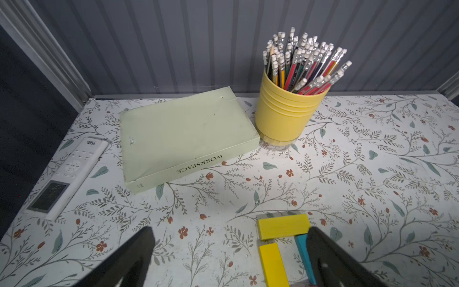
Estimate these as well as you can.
- How far are the pincers' tips from the yellow blocks in cm? Roughly is fine.
- 22 centimetres
- Which lies nearer to the arm's fingertips, the white remote or the yellow pencil cup?
- The yellow pencil cup
- how far in front of the tool tip is the pale green book, along the approach
Use cm. Roughly is fine.
- 24 centimetres
- How far do I need to slide sideways to line up with the pale green book in cm? Roughly is fine.
- 9 centimetres left
